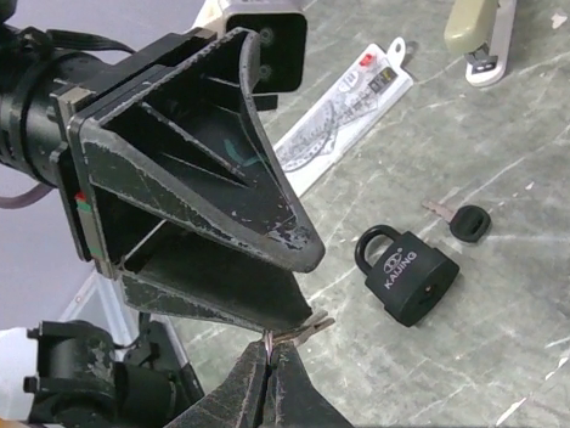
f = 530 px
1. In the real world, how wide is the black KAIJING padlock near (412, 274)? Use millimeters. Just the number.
50
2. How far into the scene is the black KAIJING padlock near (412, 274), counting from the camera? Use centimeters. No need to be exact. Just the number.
37
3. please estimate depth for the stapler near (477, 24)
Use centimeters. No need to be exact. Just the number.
37
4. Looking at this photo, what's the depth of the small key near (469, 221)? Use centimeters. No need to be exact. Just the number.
38
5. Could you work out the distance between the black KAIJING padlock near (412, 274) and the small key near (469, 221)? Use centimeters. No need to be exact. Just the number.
6
